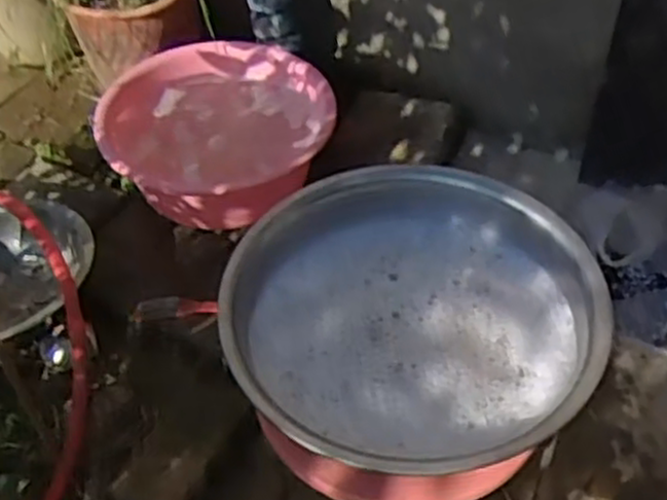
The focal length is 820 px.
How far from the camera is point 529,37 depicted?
146.7 cm

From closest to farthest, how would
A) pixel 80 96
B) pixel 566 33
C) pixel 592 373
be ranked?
pixel 592 373, pixel 566 33, pixel 80 96

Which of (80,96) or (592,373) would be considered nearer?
(592,373)

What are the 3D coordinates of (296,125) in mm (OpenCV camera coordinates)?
(-72, -242, 1585)

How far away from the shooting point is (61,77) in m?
1.843

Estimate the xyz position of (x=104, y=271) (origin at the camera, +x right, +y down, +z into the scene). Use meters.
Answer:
(-0.422, 0.039, 1.494)

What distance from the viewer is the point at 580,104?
1.552m

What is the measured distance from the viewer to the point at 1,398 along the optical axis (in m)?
1.293

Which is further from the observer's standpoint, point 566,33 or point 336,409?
point 566,33

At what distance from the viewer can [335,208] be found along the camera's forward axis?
883mm

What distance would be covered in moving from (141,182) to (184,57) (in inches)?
14.14

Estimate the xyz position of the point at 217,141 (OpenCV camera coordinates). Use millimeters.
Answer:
(-223, -208, 1569)

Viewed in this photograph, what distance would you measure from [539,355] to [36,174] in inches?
48.45

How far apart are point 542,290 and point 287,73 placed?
960 mm

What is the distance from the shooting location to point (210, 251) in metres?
1.537

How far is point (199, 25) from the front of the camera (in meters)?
1.643

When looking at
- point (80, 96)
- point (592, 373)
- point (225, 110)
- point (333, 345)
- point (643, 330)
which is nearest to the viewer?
point (592, 373)

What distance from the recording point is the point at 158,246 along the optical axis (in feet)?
5.031

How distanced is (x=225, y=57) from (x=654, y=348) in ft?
3.234

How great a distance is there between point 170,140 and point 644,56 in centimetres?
86.7

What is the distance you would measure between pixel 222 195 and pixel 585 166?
2.203ft

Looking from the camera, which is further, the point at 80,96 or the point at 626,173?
the point at 80,96

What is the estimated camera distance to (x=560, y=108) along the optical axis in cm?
156.0
